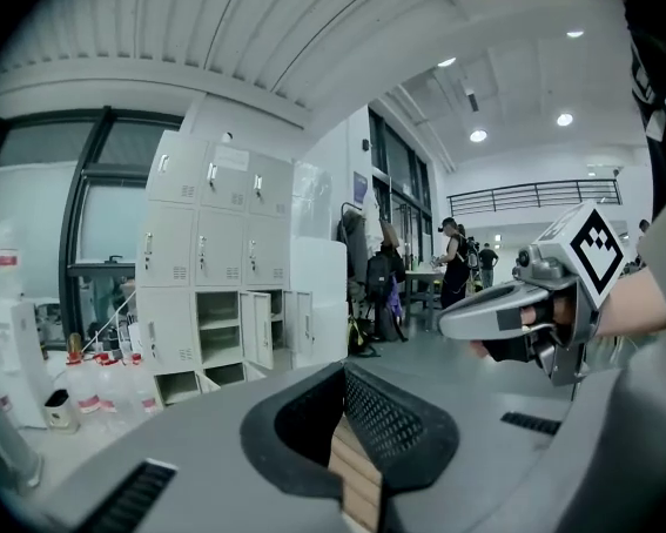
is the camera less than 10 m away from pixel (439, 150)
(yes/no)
Yes
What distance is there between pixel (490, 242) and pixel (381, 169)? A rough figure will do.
They're about 4.7 m apart.
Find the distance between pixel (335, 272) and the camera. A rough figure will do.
It's 1.5 m away.
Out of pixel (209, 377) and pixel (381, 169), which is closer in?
Going with pixel (209, 377).
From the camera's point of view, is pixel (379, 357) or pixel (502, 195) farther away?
Pixel (502, 195) is further away.
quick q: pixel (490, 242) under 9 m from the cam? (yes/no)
Yes
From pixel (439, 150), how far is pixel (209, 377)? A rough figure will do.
Best guess: 7.8 m.
